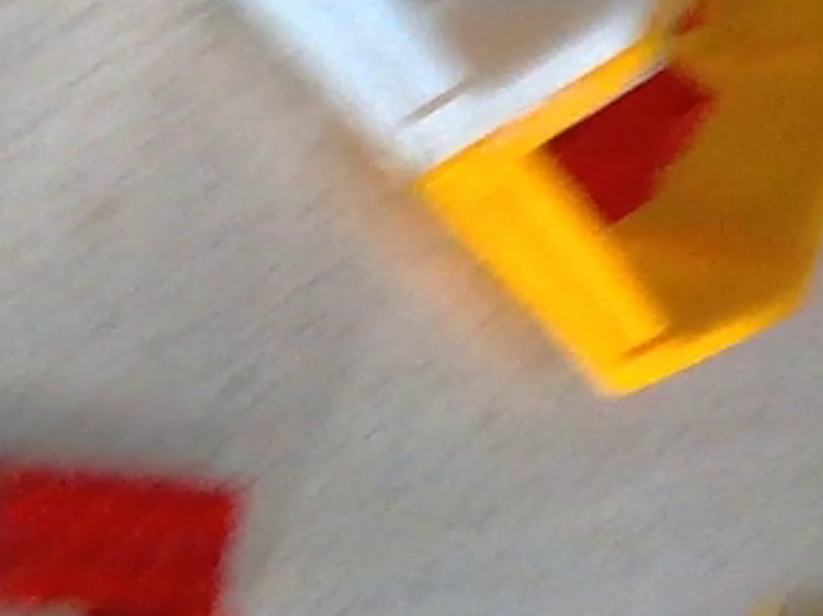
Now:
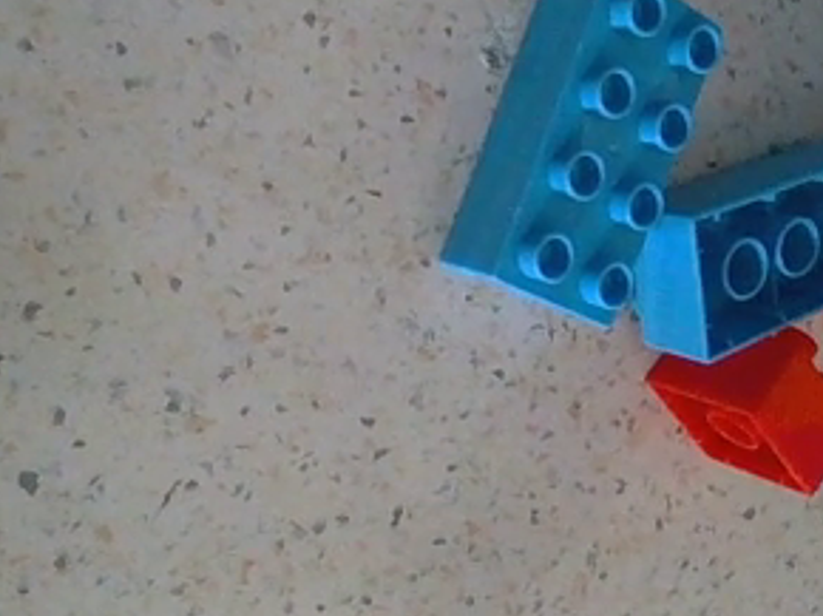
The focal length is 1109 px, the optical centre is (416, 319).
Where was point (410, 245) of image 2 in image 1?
out of view
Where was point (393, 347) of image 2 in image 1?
out of view
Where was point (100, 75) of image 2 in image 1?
out of view
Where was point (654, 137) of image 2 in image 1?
out of view
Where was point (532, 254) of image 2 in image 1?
out of view
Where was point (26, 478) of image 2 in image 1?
out of view
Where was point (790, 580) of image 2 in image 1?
out of view
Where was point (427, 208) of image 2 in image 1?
out of view
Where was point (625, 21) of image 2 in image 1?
out of view
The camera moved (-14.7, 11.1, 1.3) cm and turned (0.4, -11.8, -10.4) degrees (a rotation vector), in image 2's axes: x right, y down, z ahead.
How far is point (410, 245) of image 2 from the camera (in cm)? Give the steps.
Match in image 1: out of view, so can't triangulate
Depth ≈ 21.1 cm
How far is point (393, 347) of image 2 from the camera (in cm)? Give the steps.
Match in image 1: out of view, so can't triangulate
Depth ≈ 21.4 cm
